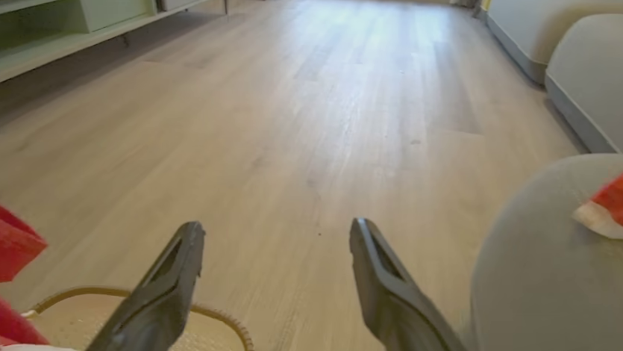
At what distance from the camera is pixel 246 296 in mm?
673

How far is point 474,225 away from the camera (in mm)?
900

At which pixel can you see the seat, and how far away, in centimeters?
(579, 321), 33.1 centimeters

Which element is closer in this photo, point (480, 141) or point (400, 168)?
point (400, 168)

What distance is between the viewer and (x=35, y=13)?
137.5 cm

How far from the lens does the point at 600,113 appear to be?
1150 mm

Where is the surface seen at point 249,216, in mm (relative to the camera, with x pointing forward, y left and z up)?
(855, 145, -98)

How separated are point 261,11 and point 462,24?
58.27 inches

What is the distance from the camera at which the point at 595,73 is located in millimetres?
1209

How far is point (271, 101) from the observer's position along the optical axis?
1.419 metres

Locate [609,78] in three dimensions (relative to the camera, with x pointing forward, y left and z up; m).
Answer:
(1.143, -0.858, 0.282)

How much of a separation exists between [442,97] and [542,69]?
19.54 inches

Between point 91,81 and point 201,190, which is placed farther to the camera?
point 91,81

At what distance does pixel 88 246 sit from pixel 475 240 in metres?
0.835

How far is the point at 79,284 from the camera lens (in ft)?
2.165

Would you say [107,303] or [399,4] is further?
[399,4]

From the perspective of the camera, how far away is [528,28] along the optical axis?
1.794 m

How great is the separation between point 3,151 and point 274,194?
83.9 centimetres
